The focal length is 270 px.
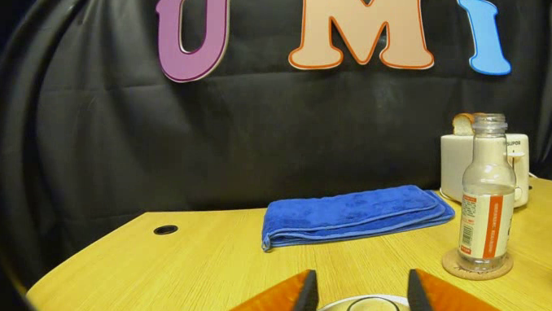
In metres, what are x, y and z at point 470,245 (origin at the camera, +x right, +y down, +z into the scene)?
(0.188, 0.107, 0.192)

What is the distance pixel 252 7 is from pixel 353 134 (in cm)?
42.5

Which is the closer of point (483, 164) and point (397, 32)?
point (483, 164)

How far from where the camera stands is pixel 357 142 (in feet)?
1.830

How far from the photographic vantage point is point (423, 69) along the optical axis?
51.0 centimetres

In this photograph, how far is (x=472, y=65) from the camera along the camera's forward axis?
48.0cm

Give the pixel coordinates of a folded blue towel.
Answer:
[352, 212]

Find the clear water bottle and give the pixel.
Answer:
(487, 199)

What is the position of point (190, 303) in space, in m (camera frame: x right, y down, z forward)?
(-0.112, 0.179, 0.239)

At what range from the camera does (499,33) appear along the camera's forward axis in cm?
44.0

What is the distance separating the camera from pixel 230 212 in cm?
59.7

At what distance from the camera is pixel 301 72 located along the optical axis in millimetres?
546

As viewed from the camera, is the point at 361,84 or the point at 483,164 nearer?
the point at 483,164

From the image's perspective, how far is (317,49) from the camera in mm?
526

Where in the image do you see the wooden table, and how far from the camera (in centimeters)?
[169,278], 29.9 centimeters

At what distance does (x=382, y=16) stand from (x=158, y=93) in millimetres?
576

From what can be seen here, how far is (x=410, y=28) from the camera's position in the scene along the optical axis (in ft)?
1.628

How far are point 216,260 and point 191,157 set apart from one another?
0.323 m

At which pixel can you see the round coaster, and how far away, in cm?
(473,275), 18.5 cm

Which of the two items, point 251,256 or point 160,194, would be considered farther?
point 160,194

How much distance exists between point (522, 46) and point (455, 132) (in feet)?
1.303
